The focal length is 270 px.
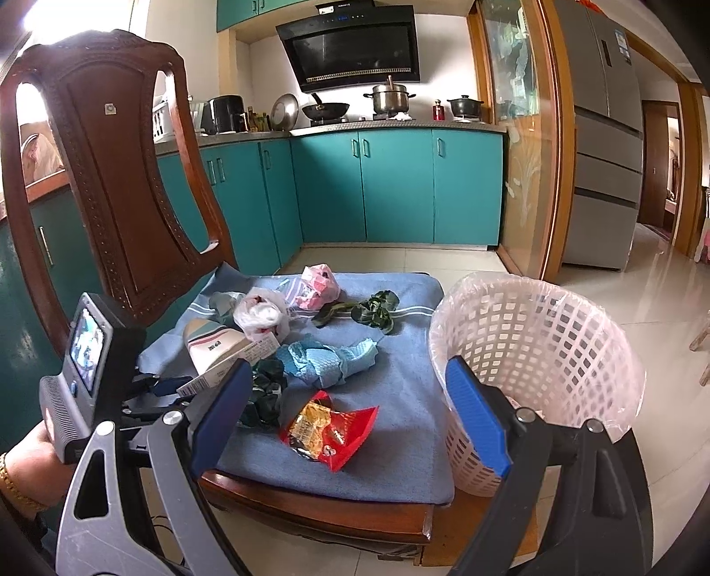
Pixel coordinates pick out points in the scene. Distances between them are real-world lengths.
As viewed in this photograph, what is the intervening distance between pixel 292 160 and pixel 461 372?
1.68m

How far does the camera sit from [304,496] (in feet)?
0.59

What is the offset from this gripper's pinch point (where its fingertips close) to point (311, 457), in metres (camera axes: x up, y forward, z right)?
(-0.113, 0.076, -0.036)

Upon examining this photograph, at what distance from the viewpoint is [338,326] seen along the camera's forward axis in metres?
0.38

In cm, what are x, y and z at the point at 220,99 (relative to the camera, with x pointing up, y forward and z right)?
(103.6, 111.4, -72.0)

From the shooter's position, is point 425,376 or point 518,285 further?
point 518,285

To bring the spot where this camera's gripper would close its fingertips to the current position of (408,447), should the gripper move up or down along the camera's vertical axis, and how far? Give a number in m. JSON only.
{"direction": "down", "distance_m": 0.106}

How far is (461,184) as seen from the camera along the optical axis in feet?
4.60

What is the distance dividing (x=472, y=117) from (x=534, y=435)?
1973 millimetres

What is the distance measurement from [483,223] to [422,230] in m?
0.39

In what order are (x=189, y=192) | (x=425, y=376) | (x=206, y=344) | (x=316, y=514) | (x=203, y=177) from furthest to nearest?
(x=189, y=192)
(x=203, y=177)
(x=206, y=344)
(x=425, y=376)
(x=316, y=514)

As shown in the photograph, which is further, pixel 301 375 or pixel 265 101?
pixel 265 101

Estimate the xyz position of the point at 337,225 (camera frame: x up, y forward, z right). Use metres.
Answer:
(0.389, 1.689, -0.087)

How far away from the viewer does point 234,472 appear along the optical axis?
193 mm

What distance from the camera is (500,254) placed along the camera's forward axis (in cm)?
148.2

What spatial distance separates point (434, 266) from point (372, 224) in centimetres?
46.1

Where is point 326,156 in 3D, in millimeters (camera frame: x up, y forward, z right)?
(770, 1474, -144)

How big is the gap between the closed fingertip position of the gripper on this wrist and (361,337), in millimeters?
229

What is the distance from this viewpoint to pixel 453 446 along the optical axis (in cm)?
25.7

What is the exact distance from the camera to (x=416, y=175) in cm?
143.4

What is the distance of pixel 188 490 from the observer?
43 mm

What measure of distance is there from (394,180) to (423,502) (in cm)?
154.2

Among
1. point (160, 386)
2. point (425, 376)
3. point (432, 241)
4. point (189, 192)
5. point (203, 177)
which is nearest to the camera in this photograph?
point (160, 386)

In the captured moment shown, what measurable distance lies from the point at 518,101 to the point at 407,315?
1.43m

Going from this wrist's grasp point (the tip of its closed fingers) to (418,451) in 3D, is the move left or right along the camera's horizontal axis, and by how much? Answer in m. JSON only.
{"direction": "right", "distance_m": 0.058}

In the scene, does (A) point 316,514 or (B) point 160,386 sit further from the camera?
(B) point 160,386

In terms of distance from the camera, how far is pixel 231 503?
0.19 meters
